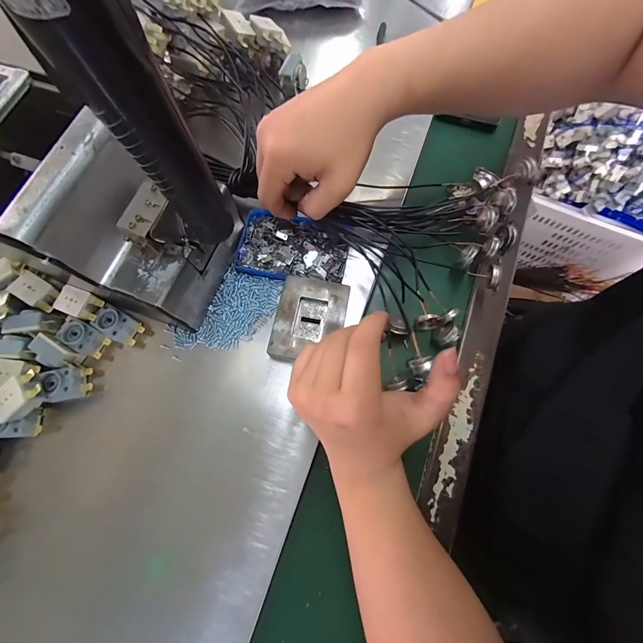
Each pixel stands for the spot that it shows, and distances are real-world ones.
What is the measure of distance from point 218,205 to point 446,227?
221 millimetres

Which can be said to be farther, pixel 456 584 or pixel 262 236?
pixel 262 236

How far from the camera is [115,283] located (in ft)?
0.830

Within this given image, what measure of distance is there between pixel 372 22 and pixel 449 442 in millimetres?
653

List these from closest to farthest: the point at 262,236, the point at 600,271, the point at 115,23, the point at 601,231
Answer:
1. the point at 115,23
2. the point at 262,236
3. the point at 601,231
4. the point at 600,271

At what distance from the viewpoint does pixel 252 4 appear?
0.436 metres

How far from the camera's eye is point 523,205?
0.304m

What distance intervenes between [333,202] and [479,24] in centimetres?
16.6

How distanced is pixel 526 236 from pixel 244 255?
103.4 cm

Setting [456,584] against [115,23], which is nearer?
[115,23]

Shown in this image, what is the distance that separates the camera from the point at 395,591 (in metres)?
0.233

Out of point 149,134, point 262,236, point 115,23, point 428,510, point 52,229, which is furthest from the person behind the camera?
point 262,236

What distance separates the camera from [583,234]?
93.7 centimetres

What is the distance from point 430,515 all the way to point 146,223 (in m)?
0.341

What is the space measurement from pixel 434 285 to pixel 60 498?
45.9 cm

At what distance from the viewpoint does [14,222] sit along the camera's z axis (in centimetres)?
19.4

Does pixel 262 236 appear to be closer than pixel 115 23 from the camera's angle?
No

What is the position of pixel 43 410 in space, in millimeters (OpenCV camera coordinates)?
(-268, 86, 306)

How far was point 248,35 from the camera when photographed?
0.371 meters

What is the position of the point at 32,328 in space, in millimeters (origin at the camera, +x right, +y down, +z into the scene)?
(-277, 7, 304)

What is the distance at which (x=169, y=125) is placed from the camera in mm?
166

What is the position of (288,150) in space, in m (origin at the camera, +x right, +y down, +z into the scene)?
(-0.025, -0.128, 0.237)

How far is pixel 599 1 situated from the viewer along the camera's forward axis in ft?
0.742
